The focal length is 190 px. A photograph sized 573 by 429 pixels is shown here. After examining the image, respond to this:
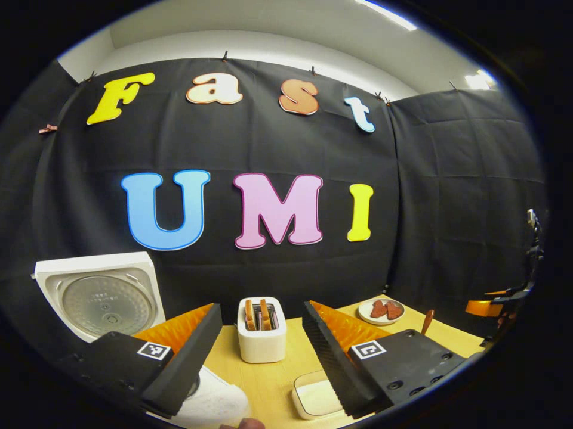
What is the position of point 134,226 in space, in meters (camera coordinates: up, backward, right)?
(-0.046, -0.501, -0.514)

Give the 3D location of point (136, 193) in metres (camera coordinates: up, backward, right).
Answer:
(0.085, -0.505, -0.510)

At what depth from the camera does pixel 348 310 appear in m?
0.698

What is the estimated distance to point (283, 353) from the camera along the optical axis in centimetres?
37.4

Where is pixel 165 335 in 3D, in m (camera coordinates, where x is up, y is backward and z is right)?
(-0.083, -0.074, -0.068)

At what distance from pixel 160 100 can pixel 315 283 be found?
108.8 centimetres

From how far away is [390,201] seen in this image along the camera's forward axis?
0.954 metres

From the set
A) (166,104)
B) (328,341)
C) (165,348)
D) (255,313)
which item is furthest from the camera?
(166,104)

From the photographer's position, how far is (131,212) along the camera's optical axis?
19.54 inches

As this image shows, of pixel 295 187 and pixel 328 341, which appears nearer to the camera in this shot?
pixel 328 341

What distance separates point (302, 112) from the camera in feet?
2.469

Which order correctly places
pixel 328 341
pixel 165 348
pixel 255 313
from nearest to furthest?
pixel 165 348, pixel 328 341, pixel 255 313

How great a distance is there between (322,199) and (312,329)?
27.40 inches

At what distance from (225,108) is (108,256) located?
715 mm

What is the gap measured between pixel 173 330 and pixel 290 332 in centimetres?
61.8

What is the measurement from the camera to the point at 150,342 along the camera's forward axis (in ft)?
0.193

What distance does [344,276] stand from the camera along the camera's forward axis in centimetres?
81.5

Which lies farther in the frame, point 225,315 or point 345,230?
point 345,230

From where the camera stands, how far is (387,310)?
0.610 meters

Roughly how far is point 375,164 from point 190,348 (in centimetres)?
106.7

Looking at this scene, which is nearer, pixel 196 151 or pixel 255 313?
pixel 255 313

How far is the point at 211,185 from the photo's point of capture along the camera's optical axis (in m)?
0.614

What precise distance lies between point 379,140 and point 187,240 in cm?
112.6
